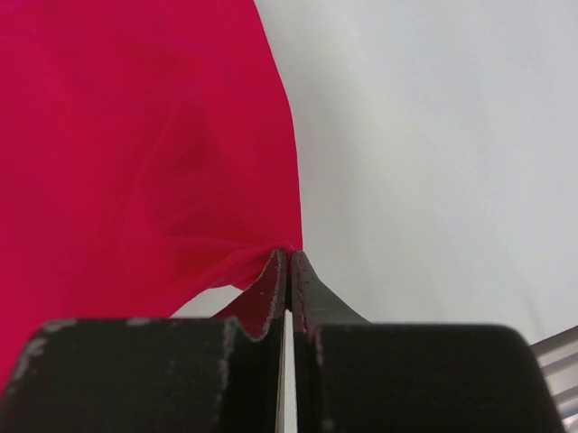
Question: between the spot at x=276, y=231 and the spot at x=496, y=40 which is further from camera
Answer: the spot at x=496, y=40

Question: what is distance of the spot at x=406, y=257 to the camera
Answer in millimeters. Roughly is fine.
Answer: 292 millimetres

Question: How distant is the spot at x=276, y=231 from the spot at x=554, y=56? Answer in millimeters. Roughly is fine.
Answer: 264 millimetres

Question: Figure out whether the spot at x=228, y=228 or the spot at x=441, y=320 is nearer the camera.
Answer: the spot at x=228, y=228

Question: Estimate how far the spot at x=228, y=228 lies from the spot at x=496, y=40 in the physical scene. Answer in millimeters. Roughly is fine.
Answer: 253 millimetres

Question: For the log: distance between the spot at x=292, y=400 and the spot at x=441, y=320? Answer in millimeters. Roughly is fine.
Answer: 138 millimetres

Question: Quick one: depth of the spot at x=554, y=56? Answer in millimeters. Roughly is fine.
Answer: 280 millimetres

Question: Are the camera and the spot at x=292, y=400 less than 600 millimetres apart? (Y/N)
Answer: Y

